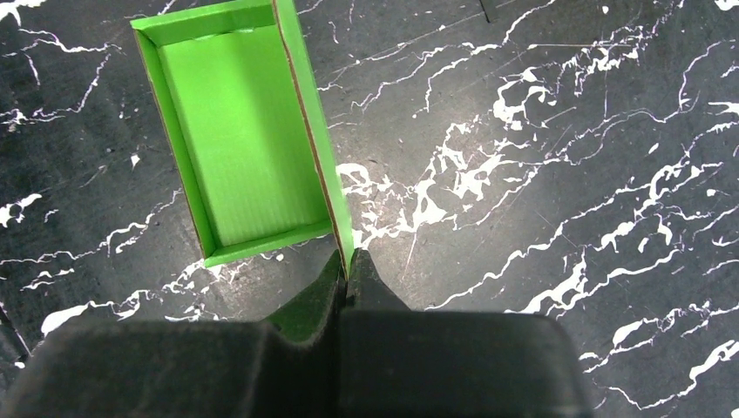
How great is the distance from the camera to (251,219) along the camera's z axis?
21.9 cm

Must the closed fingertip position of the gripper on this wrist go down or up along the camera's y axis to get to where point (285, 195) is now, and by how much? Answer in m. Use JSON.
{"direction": "up", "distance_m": 0.028}

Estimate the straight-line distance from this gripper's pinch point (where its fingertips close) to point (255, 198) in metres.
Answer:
0.095

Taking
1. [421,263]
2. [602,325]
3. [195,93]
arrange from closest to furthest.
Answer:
[195,93]
[421,263]
[602,325]

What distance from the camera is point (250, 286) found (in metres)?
0.225

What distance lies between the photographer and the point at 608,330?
26.8 cm

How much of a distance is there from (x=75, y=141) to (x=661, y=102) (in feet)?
1.238

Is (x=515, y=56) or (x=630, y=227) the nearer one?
(x=515, y=56)

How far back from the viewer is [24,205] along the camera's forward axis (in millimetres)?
204

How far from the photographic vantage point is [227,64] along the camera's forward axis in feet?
0.699

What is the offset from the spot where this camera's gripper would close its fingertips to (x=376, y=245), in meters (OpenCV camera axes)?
(0.012, 0.003, 0.088)

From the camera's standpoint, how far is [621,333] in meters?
0.269

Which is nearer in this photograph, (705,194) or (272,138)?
(272,138)

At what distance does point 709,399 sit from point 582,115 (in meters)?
0.239

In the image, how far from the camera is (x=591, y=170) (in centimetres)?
25.9

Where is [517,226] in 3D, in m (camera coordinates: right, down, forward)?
(0.098, 0.009, 0.252)

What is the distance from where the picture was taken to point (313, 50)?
0.225 m

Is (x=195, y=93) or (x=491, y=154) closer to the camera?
(x=195, y=93)

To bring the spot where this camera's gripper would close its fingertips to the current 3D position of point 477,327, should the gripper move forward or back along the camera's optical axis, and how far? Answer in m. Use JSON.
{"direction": "back", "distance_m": 0.116}

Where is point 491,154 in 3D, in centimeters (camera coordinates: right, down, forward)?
(8.0, -3.8, 24.7)

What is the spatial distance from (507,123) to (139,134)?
22.4 centimetres

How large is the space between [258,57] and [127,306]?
161 millimetres

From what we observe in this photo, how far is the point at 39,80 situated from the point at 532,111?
0.290 meters

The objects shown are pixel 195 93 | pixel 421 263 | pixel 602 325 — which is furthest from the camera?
pixel 602 325

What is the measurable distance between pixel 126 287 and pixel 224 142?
0.329 ft

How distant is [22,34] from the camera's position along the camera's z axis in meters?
0.200

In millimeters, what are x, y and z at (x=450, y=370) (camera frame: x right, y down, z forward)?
(7, 13, 31)
